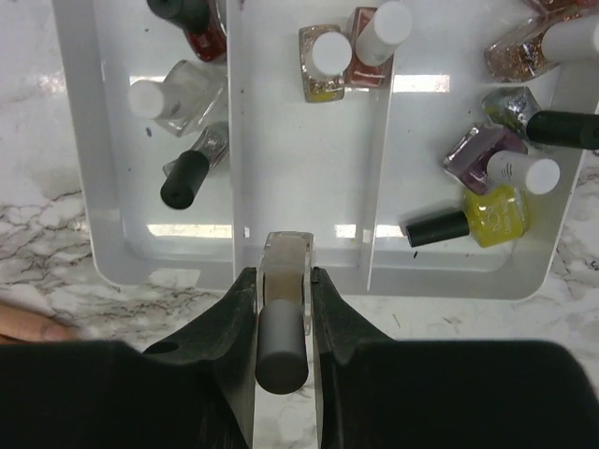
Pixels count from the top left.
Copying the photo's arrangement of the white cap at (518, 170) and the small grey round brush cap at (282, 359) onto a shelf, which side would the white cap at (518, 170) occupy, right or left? right
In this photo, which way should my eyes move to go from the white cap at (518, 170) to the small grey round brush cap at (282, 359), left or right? left
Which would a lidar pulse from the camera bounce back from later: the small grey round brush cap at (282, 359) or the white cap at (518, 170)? the white cap
